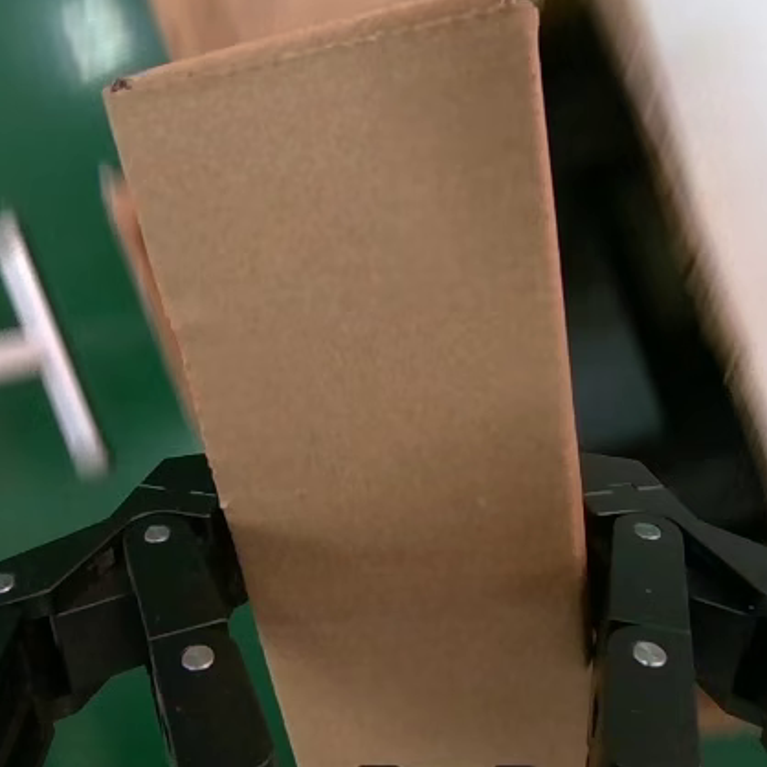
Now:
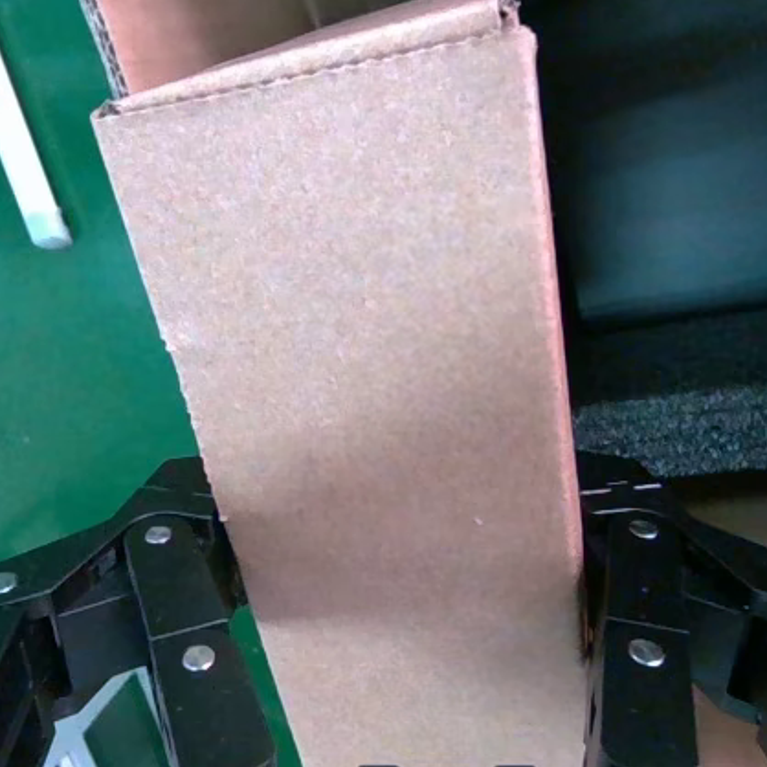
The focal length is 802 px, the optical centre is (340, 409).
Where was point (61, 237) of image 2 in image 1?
[99, 470]
